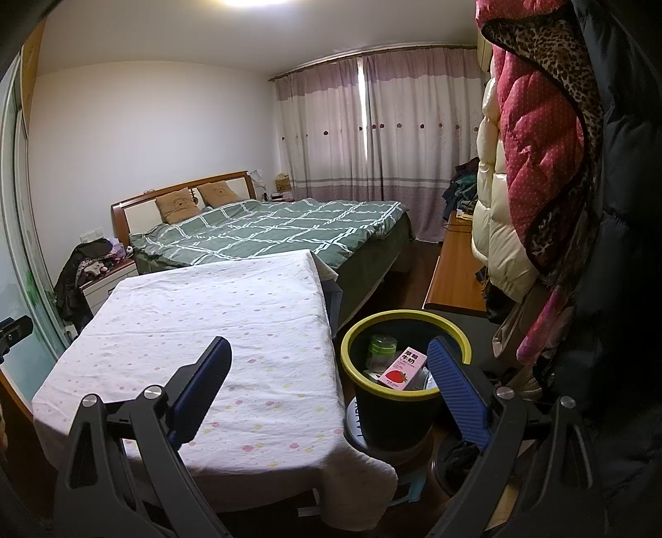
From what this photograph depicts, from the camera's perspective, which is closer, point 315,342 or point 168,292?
point 315,342

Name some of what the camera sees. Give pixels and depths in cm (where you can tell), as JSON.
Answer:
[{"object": "upright green-capped clear jar", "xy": [382, 352]}, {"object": "pink strawberry milk carton", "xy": [404, 368], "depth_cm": 42.9}]

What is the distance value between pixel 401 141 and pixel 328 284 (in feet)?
9.037

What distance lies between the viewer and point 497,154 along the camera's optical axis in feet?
1.207

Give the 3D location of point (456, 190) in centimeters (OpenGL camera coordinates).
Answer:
(122.2, 76.7, -210.9)

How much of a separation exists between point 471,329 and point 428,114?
283.4 centimetres

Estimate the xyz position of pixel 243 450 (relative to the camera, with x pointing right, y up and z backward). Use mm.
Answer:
(-92, -194, -214)

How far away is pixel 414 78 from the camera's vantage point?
233.4 cm

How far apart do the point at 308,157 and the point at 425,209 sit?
1825mm

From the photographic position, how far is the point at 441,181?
2730 millimetres

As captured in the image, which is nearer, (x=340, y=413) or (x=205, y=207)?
(x=340, y=413)

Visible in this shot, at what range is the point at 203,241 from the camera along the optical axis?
1.702 m

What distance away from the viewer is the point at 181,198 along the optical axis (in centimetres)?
232.6

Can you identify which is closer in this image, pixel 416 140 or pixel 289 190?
pixel 416 140

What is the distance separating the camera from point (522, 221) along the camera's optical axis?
0.292 meters

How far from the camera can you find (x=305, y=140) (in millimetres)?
3359

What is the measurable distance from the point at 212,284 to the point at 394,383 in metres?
0.485

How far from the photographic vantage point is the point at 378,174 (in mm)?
3091
